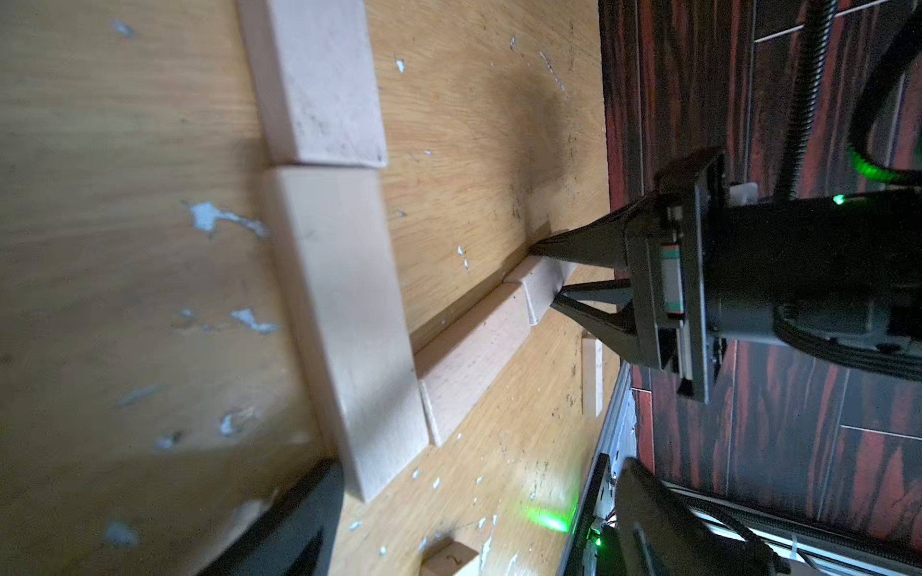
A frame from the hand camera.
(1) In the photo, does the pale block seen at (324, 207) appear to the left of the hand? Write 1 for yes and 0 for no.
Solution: 1
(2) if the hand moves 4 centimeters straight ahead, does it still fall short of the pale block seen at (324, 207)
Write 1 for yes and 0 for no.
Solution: 0
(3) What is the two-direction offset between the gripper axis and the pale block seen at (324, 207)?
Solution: 3.8 centimeters to the left, then 6.9 centimeters up
